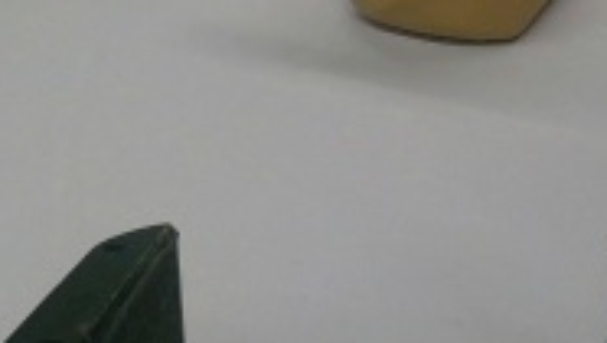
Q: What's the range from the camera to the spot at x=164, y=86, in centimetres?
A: 27.3 cm.
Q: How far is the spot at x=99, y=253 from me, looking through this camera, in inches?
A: 3.7 in.
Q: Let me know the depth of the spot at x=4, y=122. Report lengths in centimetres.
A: 27.2 cm.
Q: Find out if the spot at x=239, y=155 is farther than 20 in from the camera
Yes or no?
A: No.
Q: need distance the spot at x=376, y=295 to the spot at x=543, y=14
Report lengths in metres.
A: 0.145 m.
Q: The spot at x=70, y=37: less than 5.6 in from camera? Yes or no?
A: No.
